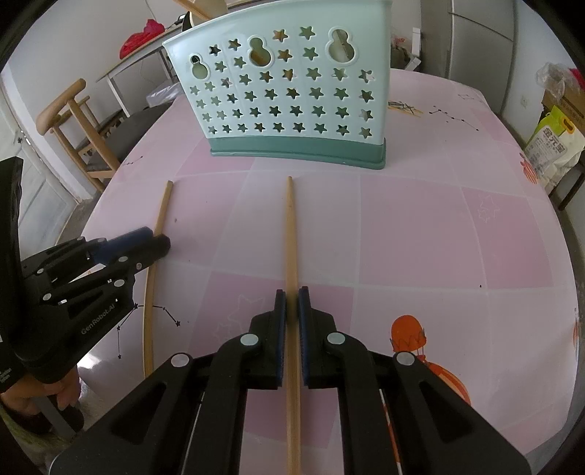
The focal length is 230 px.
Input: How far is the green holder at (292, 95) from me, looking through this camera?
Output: 14.8 cm.
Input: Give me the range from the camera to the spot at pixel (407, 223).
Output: 14.6 cm.
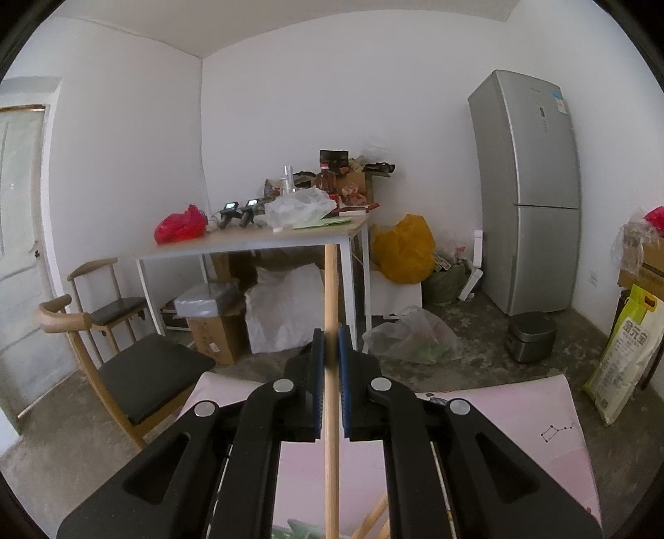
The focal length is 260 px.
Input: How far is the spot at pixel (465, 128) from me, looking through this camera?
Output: 157.8 cm.
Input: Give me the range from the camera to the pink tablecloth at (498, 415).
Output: 29.7 cm.
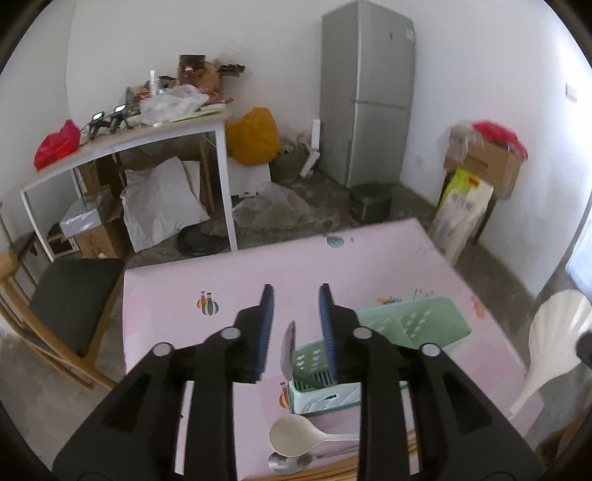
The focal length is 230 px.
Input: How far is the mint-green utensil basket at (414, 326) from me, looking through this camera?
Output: 22.5 cm.
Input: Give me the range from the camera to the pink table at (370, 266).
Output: 44.8 cm.
